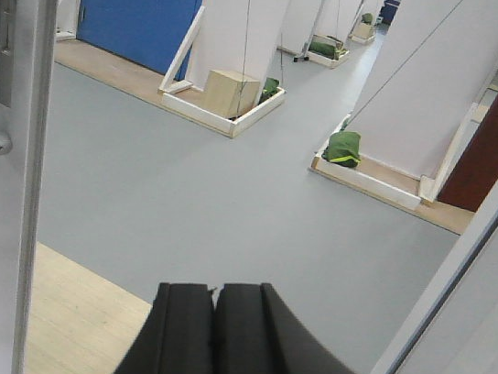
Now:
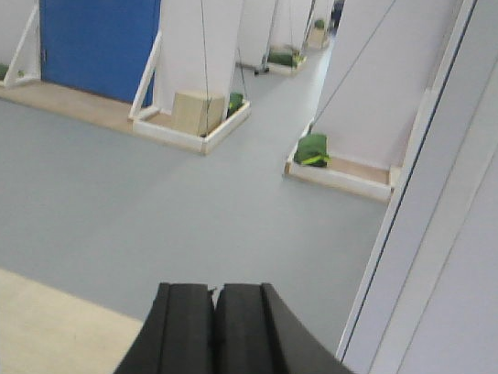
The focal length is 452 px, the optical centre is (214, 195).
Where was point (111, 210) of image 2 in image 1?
[129, 182]
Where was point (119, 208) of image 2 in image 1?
[138, 181]
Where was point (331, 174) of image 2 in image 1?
[360, 176]
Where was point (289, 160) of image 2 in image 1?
[318, 156]
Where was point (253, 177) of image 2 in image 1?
[278, 168]
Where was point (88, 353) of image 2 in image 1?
[87, 326]
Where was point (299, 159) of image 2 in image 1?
[329, 156]
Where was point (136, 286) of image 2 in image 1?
[145, 264]
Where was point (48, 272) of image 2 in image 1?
[58, 237]
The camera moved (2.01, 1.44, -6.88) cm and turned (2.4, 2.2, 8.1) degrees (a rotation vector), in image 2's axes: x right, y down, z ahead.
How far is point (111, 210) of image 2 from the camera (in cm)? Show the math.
Same point in image 1: (129, 182)
Lens distortion: small
With the camera's turn undone = (129, 182) rotated by (-2.4, -2.2, -8.1) degrees = (111, 214)
Parallax in y = 214 - 210 = 4 px, too small to triangulate
Depth ≈ 204.2 cm
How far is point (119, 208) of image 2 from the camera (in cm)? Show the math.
Same point in image 1: (138, 181)
Lens distortion: small
With the camera's turn undone = (138, 181) rotated by (-2.4, -2.2, -8.1) degrees = (120, 212)
Parallax in y = 212 - 208 = 4 px, too small to triangulate
Depth ≈ 206.9 cm
